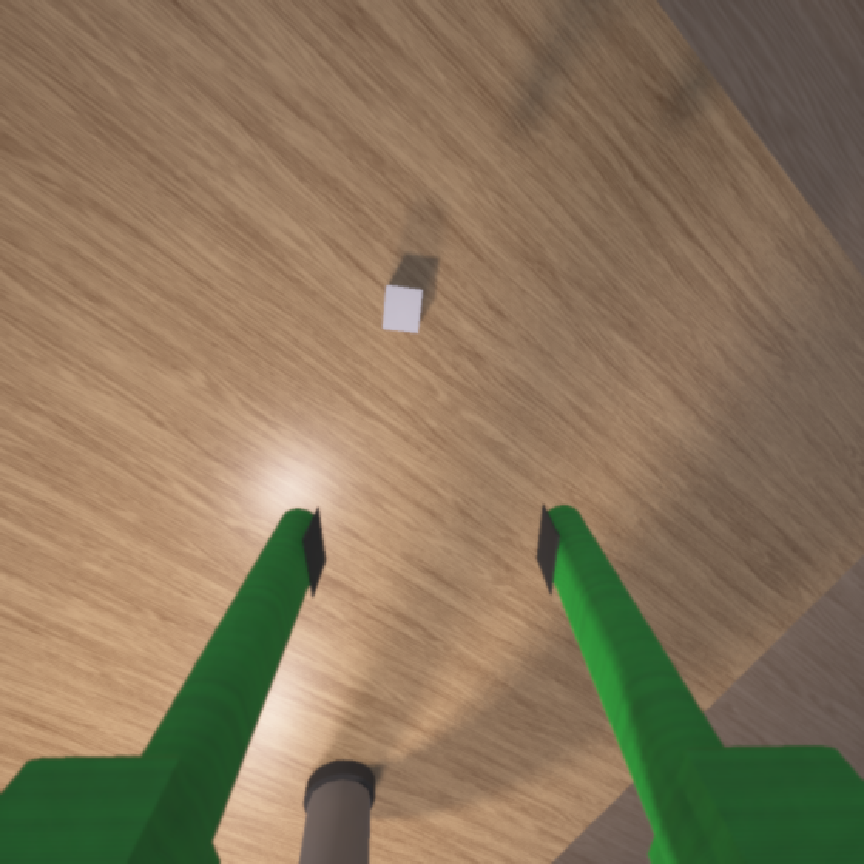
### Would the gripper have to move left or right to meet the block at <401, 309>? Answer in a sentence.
Relative to the end effector, the block at <401, 309> falls on the left.

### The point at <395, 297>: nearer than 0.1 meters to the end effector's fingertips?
no

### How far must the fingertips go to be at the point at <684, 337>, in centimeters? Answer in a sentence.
Measured from the fingertips, the point at <684, 337> is 42.3 centimeters away.

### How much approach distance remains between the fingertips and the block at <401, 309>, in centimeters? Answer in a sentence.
In the gripper's forward direction, the gap from the tips to the block at <401, 309> measures 24.7 centimeters.

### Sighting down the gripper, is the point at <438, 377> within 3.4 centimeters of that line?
yes

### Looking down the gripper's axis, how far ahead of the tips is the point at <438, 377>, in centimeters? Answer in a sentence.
The approach depth from the fingertips to the point at <438, 377> is about 28.8 centimeters.

